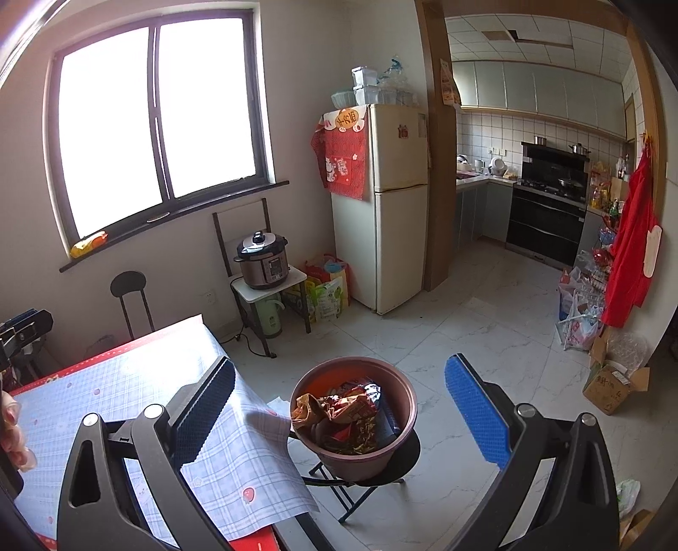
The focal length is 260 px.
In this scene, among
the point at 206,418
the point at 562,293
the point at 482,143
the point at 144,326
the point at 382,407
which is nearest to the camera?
the point at 206,418

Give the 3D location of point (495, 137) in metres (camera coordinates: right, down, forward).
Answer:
(2.083, -1.912, 2.586)

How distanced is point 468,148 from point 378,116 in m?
2.613

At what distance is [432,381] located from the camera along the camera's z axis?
131.2 cm

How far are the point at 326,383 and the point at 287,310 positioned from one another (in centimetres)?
144.3

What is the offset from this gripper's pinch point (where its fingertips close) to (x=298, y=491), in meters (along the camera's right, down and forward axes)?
(-0.064, 0.294, 0.181)

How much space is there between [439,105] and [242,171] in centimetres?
143.4

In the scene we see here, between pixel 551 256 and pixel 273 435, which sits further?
pixel 551 256

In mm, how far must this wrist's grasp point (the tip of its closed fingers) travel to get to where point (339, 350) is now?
1515

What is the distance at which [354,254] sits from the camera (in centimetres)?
180.0

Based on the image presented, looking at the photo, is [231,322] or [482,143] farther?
[482,143]

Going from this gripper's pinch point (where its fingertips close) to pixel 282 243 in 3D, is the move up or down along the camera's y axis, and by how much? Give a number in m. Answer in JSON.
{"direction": "up", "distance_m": 0.250}

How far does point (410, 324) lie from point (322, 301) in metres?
0.630

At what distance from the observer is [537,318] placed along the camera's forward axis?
5.238 feet

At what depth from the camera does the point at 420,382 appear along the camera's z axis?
4.327 ft

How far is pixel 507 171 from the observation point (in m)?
2.567

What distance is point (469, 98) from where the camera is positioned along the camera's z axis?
234.3 centimetres

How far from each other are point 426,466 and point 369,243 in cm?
130.5

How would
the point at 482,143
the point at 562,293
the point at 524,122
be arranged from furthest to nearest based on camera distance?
the point at 482,143, the point at 524,122, the point at 562,293

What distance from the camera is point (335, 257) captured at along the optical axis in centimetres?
210.6

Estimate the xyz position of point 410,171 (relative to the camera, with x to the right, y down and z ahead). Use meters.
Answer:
(0.449, -0.681, 1.471)

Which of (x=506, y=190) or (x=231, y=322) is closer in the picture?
(x=231, y=322)

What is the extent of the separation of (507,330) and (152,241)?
2.376m

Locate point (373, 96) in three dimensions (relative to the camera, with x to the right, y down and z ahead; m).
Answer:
(0.206, -1.057, 1.200)

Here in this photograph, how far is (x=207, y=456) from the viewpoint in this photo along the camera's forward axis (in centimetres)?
35.3

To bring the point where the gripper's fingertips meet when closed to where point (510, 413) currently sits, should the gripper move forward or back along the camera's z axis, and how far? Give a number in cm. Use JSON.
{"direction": "back", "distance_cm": 6.3}

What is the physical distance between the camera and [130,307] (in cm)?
121.1
